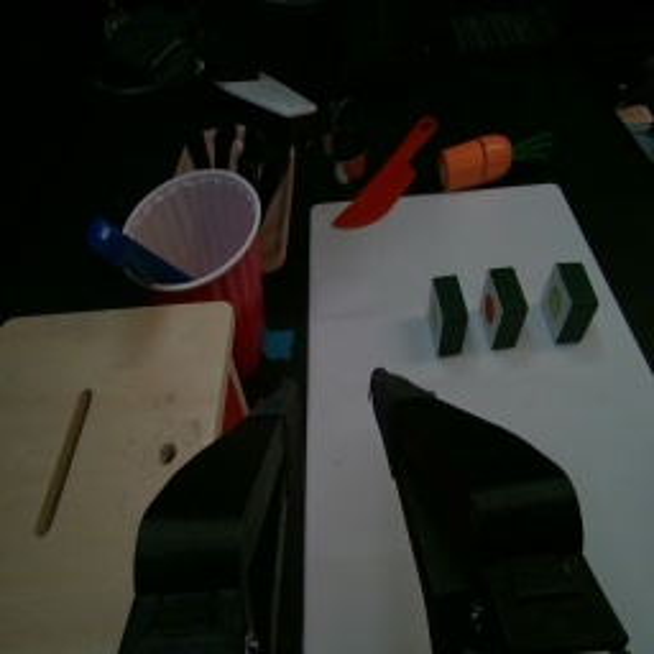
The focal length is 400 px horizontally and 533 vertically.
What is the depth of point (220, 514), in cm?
7.2
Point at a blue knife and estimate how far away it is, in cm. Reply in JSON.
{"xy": [116, 249], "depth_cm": 19.6}
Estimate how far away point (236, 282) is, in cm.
25.6
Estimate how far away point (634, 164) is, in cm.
41.4
